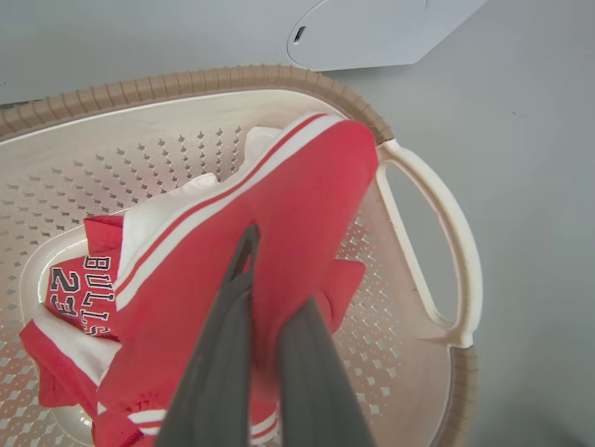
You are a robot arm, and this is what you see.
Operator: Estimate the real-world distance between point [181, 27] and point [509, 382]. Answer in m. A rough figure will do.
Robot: 0.49 metres.
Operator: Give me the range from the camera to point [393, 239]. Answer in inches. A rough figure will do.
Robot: 8 inches.
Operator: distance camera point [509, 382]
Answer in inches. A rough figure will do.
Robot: 14 inches.
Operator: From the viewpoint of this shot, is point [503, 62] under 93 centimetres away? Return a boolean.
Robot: True
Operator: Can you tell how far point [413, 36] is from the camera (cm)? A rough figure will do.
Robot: 28 centimetres.
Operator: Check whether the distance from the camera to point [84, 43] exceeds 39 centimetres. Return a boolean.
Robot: False
